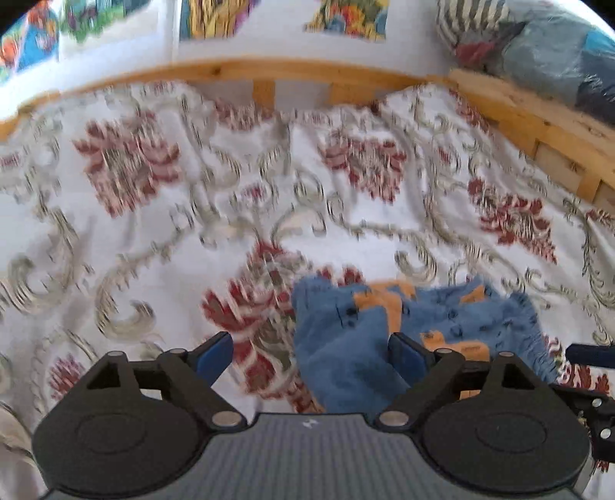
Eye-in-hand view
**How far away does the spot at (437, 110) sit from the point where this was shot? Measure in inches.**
19.7 inches

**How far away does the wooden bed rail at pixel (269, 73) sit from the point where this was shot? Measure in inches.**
20.6 inches

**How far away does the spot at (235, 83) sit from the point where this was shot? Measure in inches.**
19.9 inches

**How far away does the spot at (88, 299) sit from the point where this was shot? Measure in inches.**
7.2 inches

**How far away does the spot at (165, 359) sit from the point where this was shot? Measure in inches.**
3.2 inches

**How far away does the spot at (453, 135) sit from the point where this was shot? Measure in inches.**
18.3 inches

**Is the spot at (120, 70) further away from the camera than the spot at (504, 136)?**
Nope

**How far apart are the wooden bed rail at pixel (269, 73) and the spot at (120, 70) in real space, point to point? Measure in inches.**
13.6 inches

